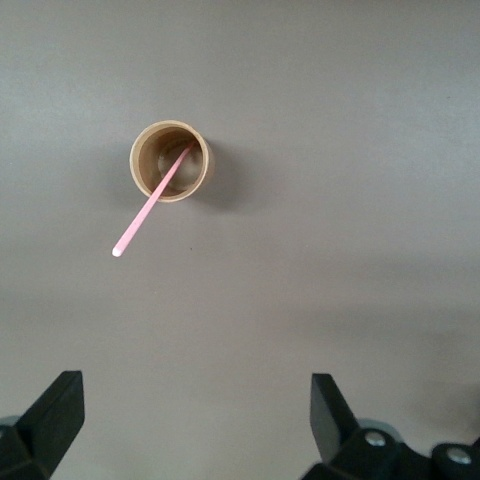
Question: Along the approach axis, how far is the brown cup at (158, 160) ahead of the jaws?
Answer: Roughly 35.7 centimetres

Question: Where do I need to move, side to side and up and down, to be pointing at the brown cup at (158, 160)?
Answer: 7.4 centimetres to the left / 12.5 centimetres up

